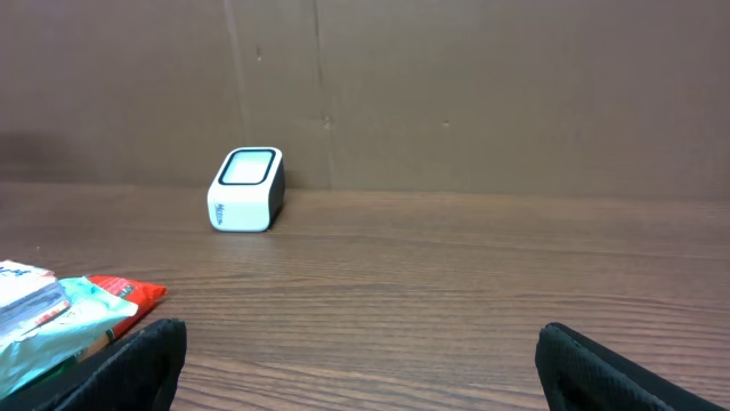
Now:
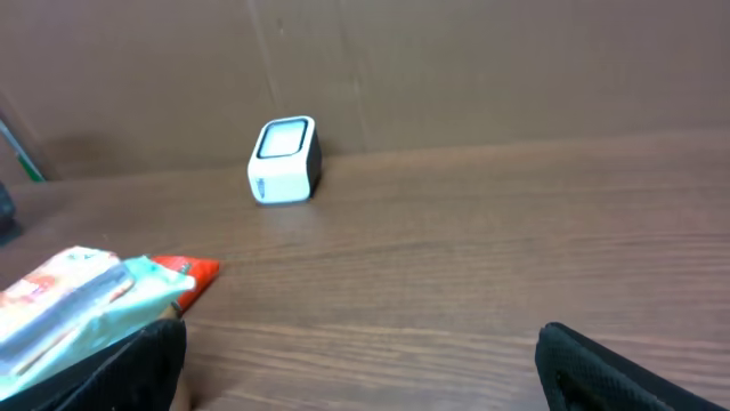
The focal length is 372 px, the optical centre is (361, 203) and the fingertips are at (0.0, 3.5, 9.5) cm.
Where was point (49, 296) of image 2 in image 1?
out of view
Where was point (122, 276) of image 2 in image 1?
[56, 298]
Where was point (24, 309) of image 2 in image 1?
out of view
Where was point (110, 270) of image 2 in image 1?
[43, 289]
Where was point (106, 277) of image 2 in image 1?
[38, 298]
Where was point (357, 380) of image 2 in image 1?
out of view
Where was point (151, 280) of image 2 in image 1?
[89, 304]
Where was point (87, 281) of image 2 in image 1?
[14, 300]
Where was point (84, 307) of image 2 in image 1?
[6, 330]
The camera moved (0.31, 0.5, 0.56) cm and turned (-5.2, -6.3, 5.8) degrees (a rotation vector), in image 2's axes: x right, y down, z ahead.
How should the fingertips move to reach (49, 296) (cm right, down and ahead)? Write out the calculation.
Match in image 1: out of view, so can't triangulate
Depth by eye: about 21.1 cm
Right of the camera: about -18.0 cm
Down from the camera: about 5.4 cm
Offset = (right, down, depth) - fingertips = (-18.0, 5.4, 21.1) - (0.0, 3.5, 9.5) = (-18.0, 1.9, 11.6) cm
If I closed now, would that point be between the fingertips? no
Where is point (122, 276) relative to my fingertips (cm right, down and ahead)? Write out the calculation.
Match in image 1: (56, 298)
Lens distortion: small
With the camera's turn undone = (56, 298) rotated by (5.2, 6.3, -5.8) degrees = (132, 282)
Shift in x = 132 - 122 = 10 px
Pixels from centre = 132 - 361 = -229 px
Depth = (focal length * move right - pixels from centre * move ahead) / shift = (372 * 0.31 - (-229) * 0.56) / 10 = (115.32 - (-128.24)) / 10 = 243.56 / 10 = 24.4 cm
Right of the camera: about -15.9 cm
Down from the camera: about 4.8 cm
Offset = (right, down, depth) - fingertips = (-15.9, 4.8, 24.4) - (0.0, 3.5, 9.5) = (-15.9, 1.3, 14.9) cm
If I closed now, would that point be between the fingertips? no
